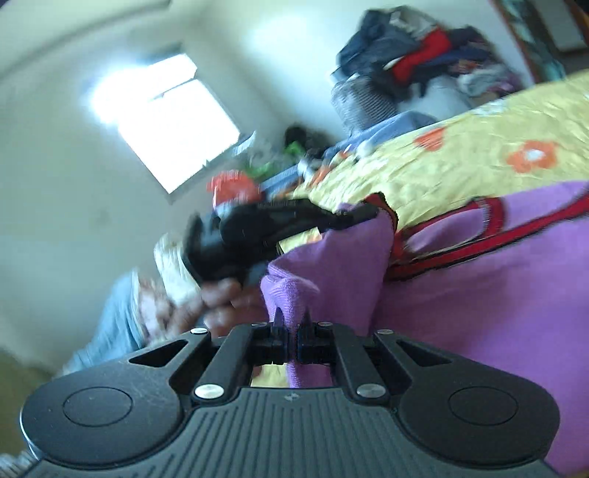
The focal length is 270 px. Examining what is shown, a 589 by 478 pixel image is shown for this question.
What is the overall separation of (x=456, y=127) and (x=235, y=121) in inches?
102.13

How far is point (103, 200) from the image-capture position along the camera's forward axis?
5.893 feet

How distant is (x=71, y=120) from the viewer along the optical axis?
161.4 centimetres

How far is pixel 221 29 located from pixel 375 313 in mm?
3531

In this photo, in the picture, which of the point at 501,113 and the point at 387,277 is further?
the point at 501,113

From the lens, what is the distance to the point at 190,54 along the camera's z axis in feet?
7.990

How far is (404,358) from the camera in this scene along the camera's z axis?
0.069 meters

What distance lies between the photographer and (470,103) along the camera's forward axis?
1.416 m

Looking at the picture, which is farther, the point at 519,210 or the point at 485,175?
the point at 485,175

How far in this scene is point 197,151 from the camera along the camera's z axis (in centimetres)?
241.3

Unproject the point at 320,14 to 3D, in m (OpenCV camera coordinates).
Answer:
(0.262, -2.169, 1.877)

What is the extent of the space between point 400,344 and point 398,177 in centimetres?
52.4

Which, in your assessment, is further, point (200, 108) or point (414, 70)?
point (200, 108)

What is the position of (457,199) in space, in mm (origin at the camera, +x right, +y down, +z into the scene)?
(239, -69, 345)

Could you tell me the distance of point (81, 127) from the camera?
5.508ft

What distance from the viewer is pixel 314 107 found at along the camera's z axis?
2.732 meters

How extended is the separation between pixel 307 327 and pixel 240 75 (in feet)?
11.339
